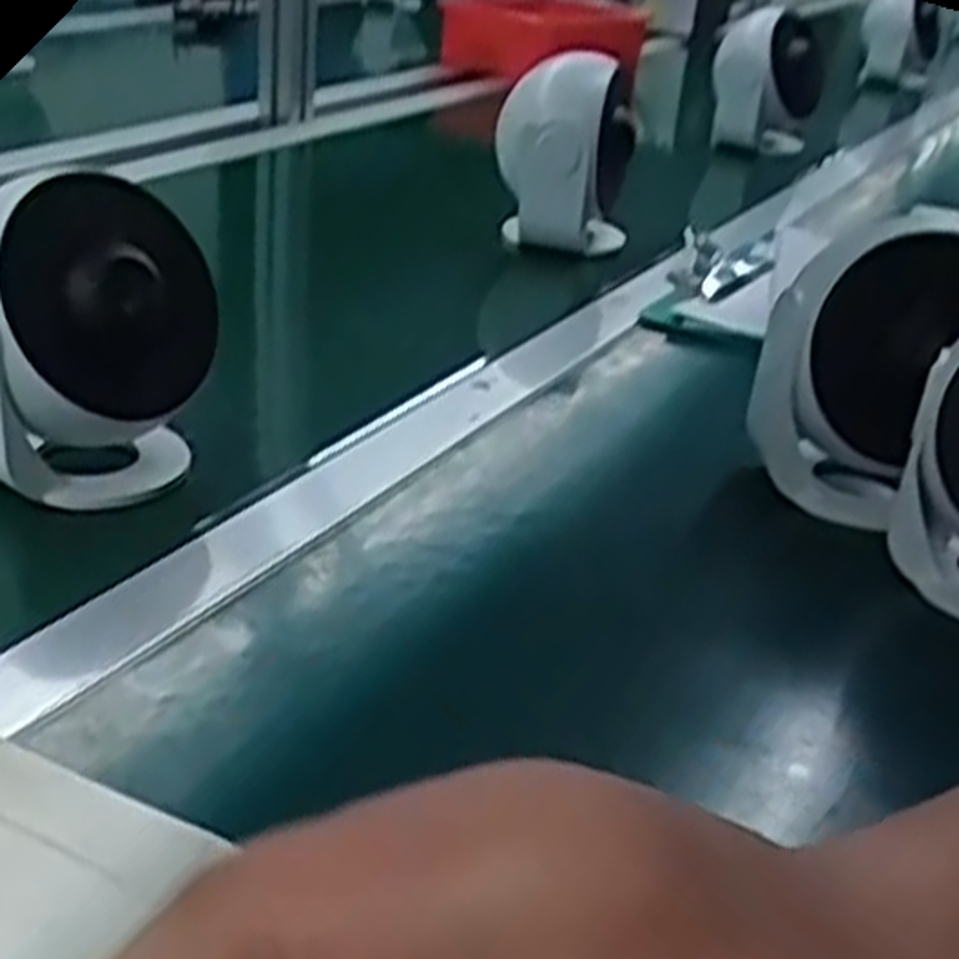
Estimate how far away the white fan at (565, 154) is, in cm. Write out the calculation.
Edges: (570, 51), (571, 254)
Real span ~ 15.4 cm
Span in the image = sqrt((571 - 570)**2 + (254 - 51)**2) = 203 px
Focal length ~ 1330 px
Distance = focal length * real span / span in the image = 1330 * 15.4 / 203 = 100.9 cm
